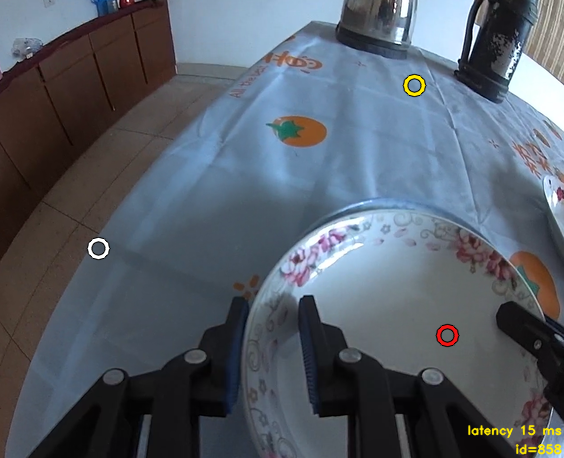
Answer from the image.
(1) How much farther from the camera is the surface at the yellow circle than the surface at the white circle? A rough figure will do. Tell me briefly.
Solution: Something like 196 mm.
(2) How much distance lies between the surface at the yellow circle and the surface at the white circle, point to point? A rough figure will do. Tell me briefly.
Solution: Somewhere around 469 mm.
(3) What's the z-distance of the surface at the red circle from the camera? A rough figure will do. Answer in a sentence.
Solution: It's about 136 mm away.
